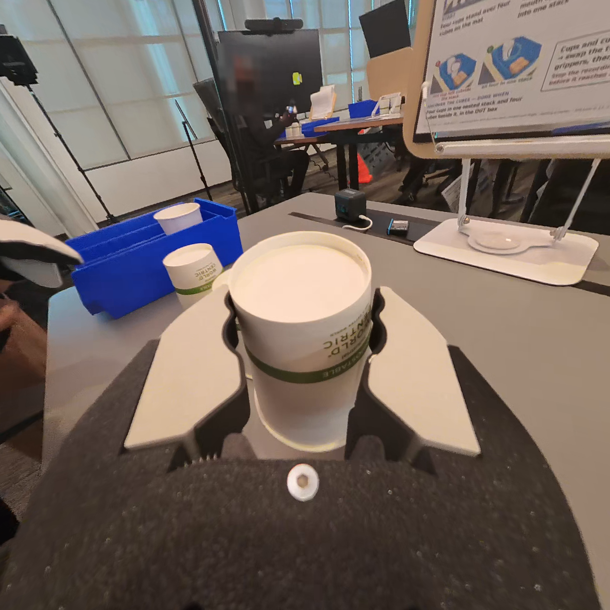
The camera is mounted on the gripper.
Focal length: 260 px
Looking through the camera, the surface at 113,114 is about 379cm away.
Between the surface at 16,167 and the surface at 404,190, the one that lies farther from the camera is the surface at 16,167.
Out of the surface at 48,25 and the surface at 516,538, the one further from the camera is the surface at 48,25.
The distance from the camera to the surface at 133,414 comes out to 6cm.
The real-world distance between the surface at 404,190 and the surface at 450,411 is approximately 298cm.
The surface at 48,25 lies at a distance from the surface at 16,167 of about 177cm.
The depth of the surface at 450,411 is 7cm.
The distance separating the surface at 113,114 and the surface at 133,414 is roughly 545cm.
